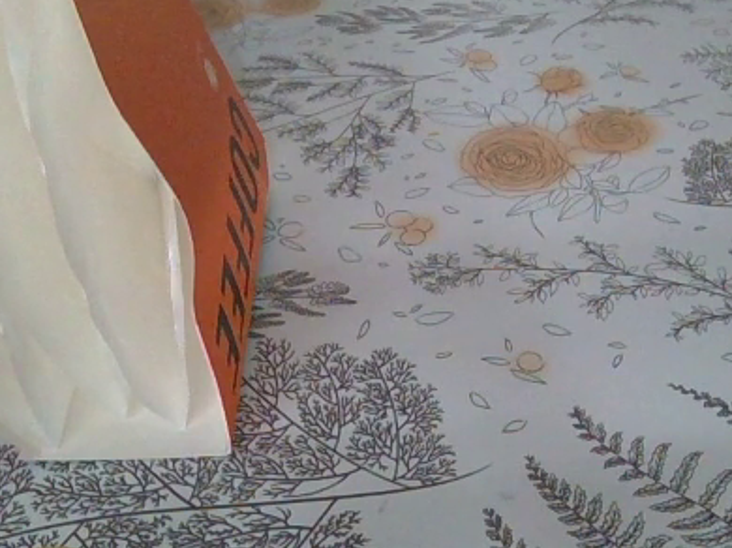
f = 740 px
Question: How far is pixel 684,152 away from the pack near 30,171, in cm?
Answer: 21.3

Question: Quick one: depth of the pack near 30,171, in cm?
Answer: 16.1

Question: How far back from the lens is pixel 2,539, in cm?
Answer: 18.5

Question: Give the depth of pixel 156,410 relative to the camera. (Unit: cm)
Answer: 18.2

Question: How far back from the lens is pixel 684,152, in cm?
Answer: 26.1

